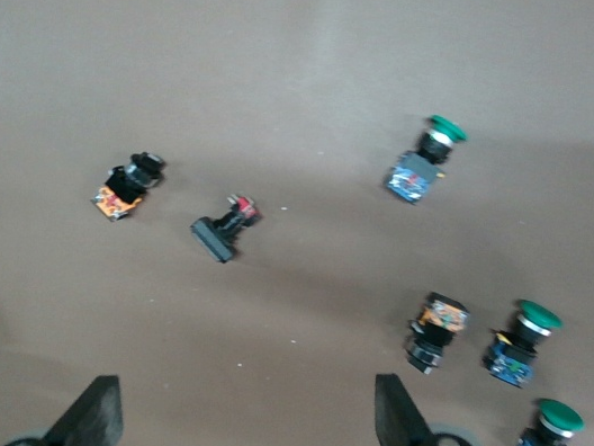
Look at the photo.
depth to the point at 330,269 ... 0.45 metres
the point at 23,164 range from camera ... 0.46 metres
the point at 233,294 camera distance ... 0.47 metres
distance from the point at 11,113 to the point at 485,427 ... 0.61 metres
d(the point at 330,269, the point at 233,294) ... 0.11 metres
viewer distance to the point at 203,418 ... 0.50 metres
